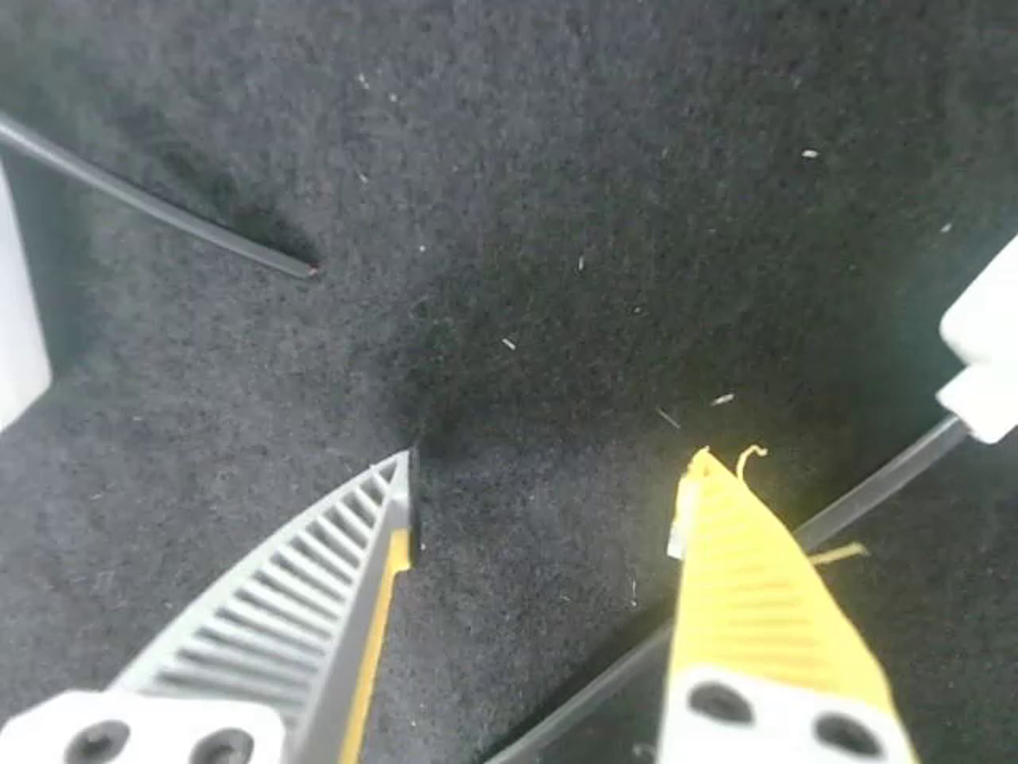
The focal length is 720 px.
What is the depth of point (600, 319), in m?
0.12
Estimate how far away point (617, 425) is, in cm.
12.8
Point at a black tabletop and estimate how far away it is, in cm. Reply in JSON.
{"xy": [527, 175], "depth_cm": 11.3}
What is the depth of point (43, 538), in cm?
13.1
